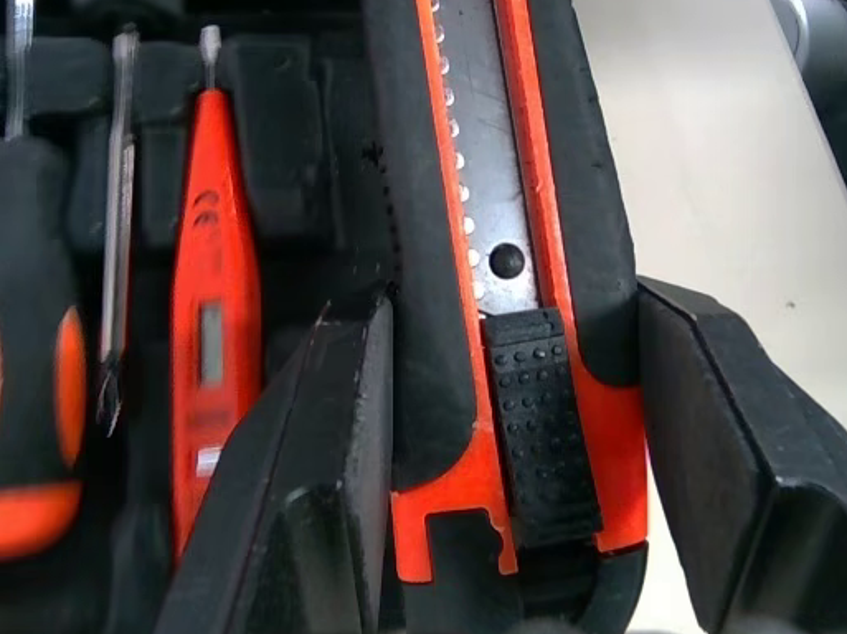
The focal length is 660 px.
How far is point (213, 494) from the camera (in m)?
0.062
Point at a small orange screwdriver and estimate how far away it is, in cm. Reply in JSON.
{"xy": [212, 301], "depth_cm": 13.6}
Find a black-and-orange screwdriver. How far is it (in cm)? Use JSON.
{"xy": [5, 364], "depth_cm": 12.4}
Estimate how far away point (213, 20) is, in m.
0.169
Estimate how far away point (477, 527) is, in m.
0.092
